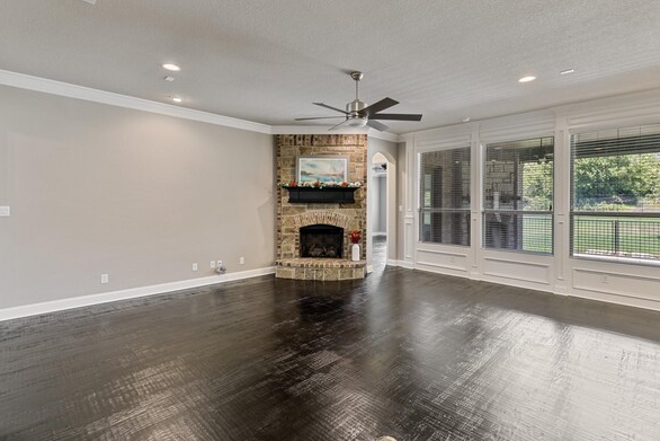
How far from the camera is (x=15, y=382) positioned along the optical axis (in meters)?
2.62

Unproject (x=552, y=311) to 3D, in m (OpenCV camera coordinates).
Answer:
(2.96, 1.21, 4.26)

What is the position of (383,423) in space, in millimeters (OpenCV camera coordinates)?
(344, 1295, 2090)

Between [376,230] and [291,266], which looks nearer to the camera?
[291,266]

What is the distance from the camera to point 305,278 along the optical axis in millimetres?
6164

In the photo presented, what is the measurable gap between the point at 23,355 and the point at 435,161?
22.4 ft

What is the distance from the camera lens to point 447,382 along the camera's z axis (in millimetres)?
2564

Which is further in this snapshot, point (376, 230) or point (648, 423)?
point (376, 230)

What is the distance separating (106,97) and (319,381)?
15.6 ft

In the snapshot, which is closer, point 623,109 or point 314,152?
point 623,109

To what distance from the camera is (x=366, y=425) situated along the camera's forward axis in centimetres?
207

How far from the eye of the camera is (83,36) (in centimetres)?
297

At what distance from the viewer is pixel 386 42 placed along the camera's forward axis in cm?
297

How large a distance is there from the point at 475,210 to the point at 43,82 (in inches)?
273

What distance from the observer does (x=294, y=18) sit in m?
2.60

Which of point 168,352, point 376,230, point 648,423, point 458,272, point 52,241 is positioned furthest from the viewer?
point 376,230

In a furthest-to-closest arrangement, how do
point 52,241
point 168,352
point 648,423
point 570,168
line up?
1. point 570,168
2. point 52,241
3. point 168,352
4. point 648,423

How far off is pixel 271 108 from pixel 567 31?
392 centimetres

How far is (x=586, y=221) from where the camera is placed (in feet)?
16.2

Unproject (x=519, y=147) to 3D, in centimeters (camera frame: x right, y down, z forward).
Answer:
(335, -130, 559)

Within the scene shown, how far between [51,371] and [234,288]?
2.80 m

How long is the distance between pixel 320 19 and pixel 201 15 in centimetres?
97

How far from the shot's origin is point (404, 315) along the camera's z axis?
4.12 meters
